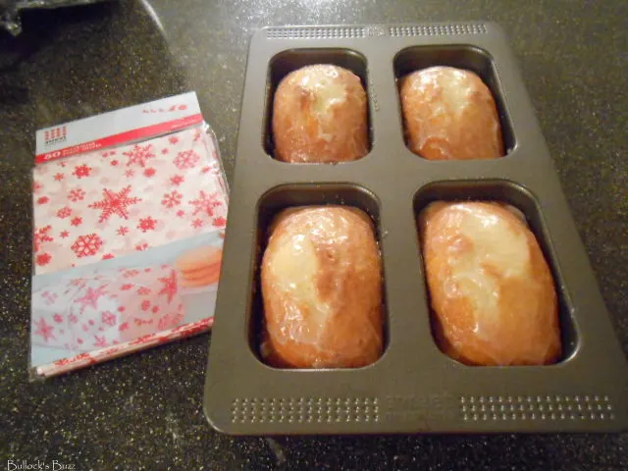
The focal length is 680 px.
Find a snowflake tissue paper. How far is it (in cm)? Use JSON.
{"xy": [125, 233], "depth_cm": 53.4}
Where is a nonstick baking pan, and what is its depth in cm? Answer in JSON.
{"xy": [395, 211], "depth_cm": 46.2}
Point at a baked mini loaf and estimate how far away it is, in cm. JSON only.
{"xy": [488, 285], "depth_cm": 42.5}
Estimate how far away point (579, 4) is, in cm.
70.0
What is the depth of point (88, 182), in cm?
56.5
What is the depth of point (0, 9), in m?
0.64
